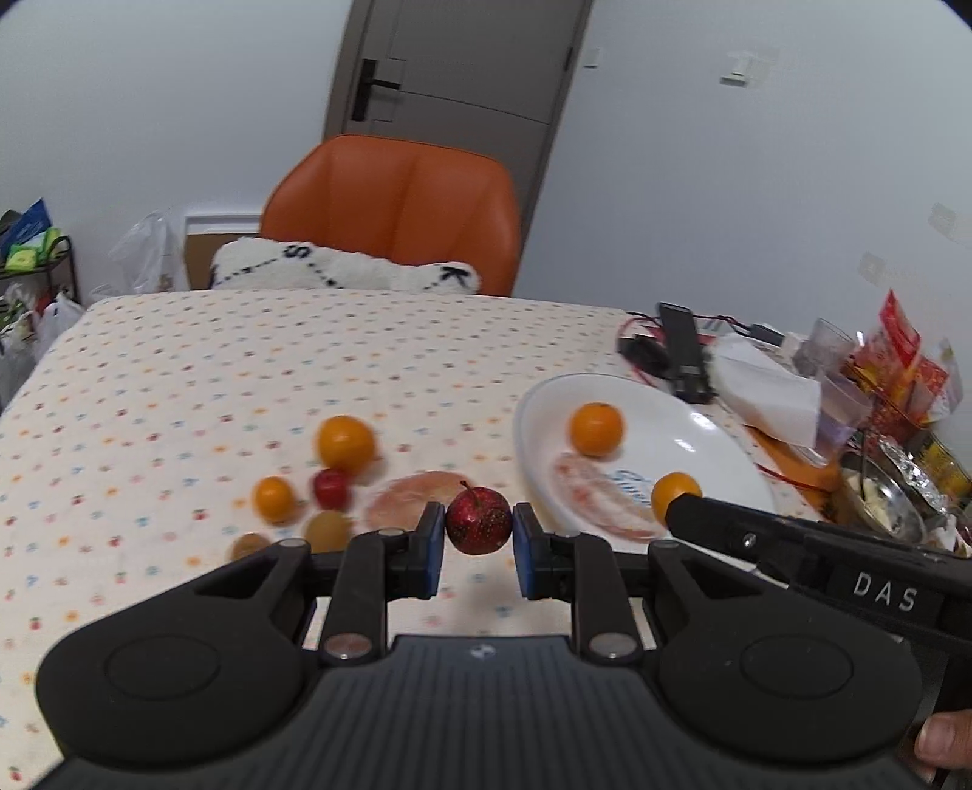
### Teleop here, how wide is the small orange fruit located at column 595, row 423 so I can set the jaws?
A) 6.9 inches
B) 14.4 inches
C) 3.3 inches
D) 1.6 inches
D

### I'd like to know which is nearer the camera: the red fruit located at column 477, row 516 or the small orange fruit located at column 595, row 423.
A) the small orange fruit
B) the red fruit
B

### What's the camera depth reading for the white plate located at column 666, row 437?
A) 9.0 inches
B) 14.0 inches
B

